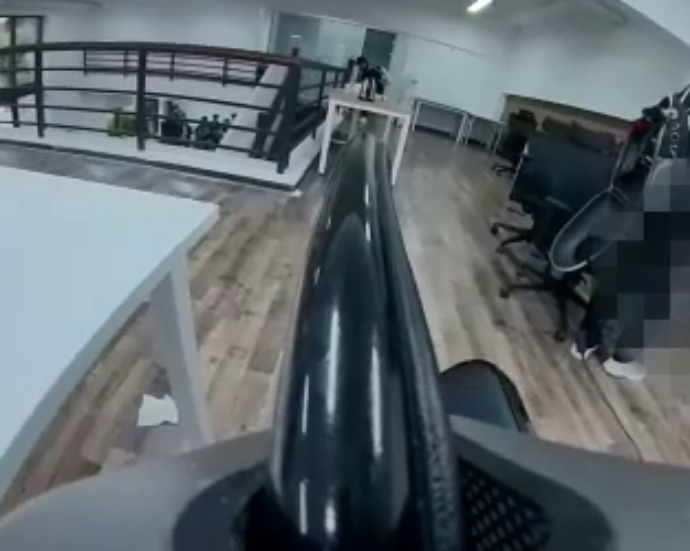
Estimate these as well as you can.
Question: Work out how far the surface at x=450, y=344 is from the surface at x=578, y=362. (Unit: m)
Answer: ~0.753 m

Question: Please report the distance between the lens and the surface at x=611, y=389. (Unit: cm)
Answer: ~136.2 cm

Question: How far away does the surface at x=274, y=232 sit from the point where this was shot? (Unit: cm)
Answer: ~211.7 cm

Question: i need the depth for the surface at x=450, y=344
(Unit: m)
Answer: ~1.507 m

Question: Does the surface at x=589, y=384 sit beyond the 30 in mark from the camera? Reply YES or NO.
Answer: YES

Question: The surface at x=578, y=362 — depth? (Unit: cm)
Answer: ~150.9 cm

